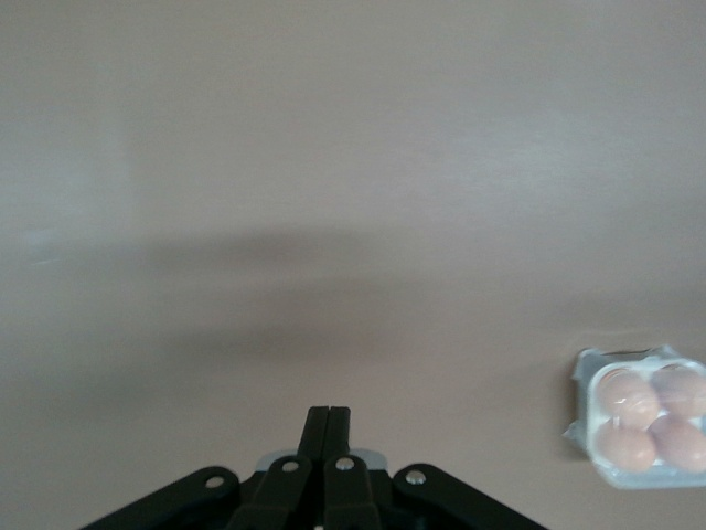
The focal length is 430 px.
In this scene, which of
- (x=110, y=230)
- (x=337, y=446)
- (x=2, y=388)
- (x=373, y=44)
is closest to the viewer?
(x=337, y=446)

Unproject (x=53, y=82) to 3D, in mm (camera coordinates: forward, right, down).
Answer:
(359, -256, -159)

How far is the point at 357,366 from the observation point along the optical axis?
39.9cm

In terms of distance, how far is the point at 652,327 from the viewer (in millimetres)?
390

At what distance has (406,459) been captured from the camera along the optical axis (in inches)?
16.31

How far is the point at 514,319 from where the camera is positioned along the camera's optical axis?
0.390 meters

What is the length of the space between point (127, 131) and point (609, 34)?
41.2 cm

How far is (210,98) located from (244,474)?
0.351 meters

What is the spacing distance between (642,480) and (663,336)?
130 mm

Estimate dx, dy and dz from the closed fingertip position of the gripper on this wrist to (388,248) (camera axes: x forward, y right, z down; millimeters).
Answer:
(216, 39, -81)

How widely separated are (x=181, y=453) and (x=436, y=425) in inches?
9.81

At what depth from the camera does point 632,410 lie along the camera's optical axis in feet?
1.158

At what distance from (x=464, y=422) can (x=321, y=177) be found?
26.5 centimetres

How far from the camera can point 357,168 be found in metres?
0.369

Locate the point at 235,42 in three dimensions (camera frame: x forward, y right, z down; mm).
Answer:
(352, -100, -188)

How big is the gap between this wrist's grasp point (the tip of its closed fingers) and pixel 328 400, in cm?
24.8

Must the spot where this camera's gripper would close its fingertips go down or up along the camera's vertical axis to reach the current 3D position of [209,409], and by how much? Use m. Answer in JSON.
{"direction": "down", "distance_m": 0.071}

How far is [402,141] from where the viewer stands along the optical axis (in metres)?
0.365

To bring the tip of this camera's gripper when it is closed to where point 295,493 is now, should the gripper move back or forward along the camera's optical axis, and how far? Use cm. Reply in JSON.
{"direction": "back", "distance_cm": 5.8}

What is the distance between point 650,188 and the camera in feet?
1.211

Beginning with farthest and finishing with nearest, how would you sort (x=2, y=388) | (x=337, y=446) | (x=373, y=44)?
(x=2, y=388), (x=373, y=44), (x=337, y=446)

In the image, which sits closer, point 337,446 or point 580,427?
point 337,446

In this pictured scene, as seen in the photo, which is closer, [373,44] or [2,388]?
[373,44]

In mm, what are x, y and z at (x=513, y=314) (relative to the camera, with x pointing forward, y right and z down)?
(389, 143, 40)

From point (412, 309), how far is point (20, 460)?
0.411 m

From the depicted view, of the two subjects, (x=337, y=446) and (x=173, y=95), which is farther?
(x=173, y=95)

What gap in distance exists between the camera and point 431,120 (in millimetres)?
361
